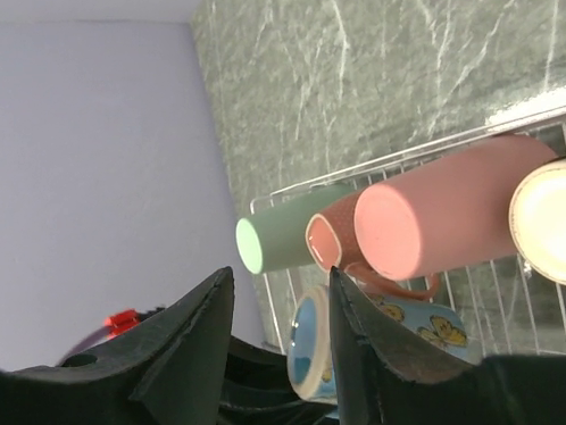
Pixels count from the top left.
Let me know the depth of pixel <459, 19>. Approx. 39.1 cm.
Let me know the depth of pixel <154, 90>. Approx. 92.2 cm.
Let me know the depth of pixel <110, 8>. Approx. 85.1 cm.
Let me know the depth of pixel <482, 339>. Approx. 43.9 cm.
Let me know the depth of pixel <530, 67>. Approx. 34.5 cm.
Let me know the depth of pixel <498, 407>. Approx. 3.1 cm.
